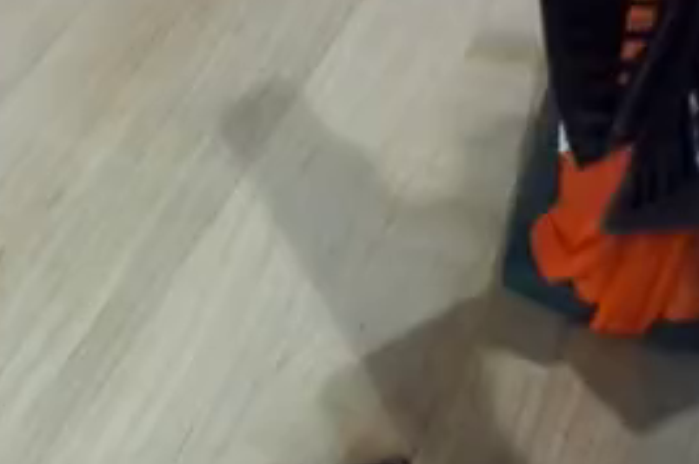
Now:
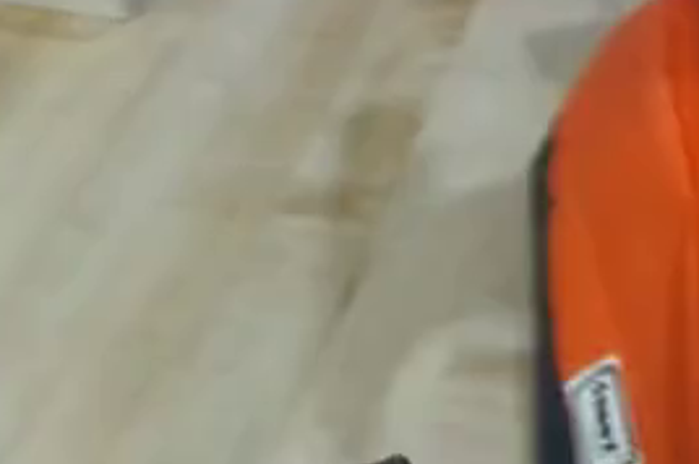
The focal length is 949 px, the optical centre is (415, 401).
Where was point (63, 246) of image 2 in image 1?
out of view
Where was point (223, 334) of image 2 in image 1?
out of view
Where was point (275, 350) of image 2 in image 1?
[291, 18]
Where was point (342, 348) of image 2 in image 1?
[362, 23]
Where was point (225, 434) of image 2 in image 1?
[231, 91]
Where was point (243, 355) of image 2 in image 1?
[258, 20]
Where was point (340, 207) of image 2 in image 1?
out of view
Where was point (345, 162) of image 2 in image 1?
out of view
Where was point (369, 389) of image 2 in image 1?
[383, 65]
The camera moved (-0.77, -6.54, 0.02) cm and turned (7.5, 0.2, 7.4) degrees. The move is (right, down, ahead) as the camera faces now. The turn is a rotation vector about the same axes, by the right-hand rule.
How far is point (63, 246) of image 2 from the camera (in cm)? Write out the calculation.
Same point in image 1: out of view, so can't triangulate
Depth ≈ 39.3 cm
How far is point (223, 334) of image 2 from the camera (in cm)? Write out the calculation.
Same point in image 1: out of view, so can't triangulate
Depth ≈ 35.9 cm
